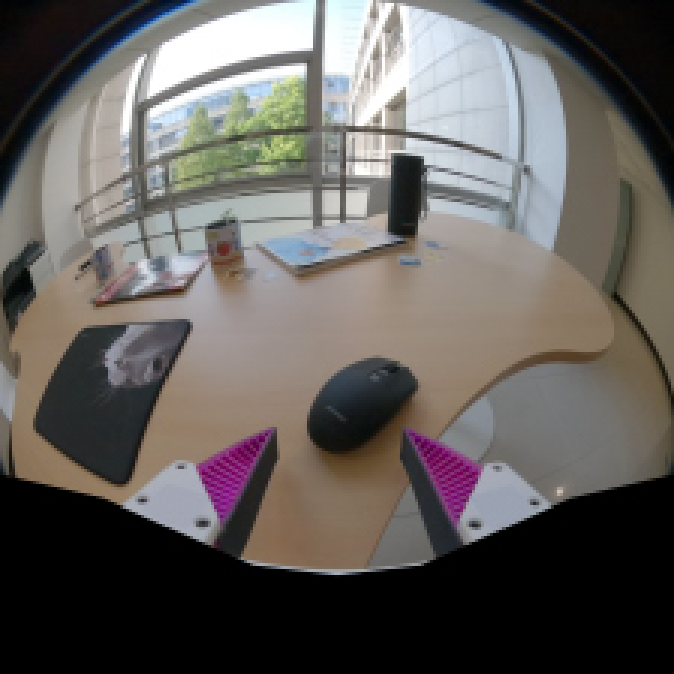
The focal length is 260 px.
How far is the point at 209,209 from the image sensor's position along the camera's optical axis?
1.609 metres

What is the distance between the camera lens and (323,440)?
18.9 cm

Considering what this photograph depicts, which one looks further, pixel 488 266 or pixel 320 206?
pixel 320 206

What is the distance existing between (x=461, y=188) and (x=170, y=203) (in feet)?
7.285

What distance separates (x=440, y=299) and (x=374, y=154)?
152.3cm

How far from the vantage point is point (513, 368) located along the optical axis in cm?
27.9

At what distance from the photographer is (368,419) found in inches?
7.61

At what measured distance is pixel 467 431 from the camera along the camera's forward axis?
1020 millimetres

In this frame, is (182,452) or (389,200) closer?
(182,452)

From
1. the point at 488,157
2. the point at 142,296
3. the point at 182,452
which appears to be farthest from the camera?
the point at 488,157

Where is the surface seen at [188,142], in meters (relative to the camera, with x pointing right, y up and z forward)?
(-1.099, 1.422, 1.270)

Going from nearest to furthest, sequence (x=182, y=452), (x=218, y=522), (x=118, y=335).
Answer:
(x=218, y=522)
(x=182, y=452)
(x=118, y=335)

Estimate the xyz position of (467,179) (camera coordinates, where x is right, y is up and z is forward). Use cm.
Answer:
(98.6, 118.7, 153.9)

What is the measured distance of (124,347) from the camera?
0.284 meters

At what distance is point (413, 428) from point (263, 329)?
211 millimetres

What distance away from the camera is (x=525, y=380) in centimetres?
126.9

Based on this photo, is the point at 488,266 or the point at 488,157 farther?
the point at 488,157

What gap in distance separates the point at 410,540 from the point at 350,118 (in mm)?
2258

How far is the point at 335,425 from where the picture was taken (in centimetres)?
18.7

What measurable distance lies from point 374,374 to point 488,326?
8.53 inches

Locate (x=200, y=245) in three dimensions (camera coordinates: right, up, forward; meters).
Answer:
(-1.072, 0.710, 1.769)

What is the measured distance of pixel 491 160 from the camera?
4.602 feet

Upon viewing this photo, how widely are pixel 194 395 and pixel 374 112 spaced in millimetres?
1888
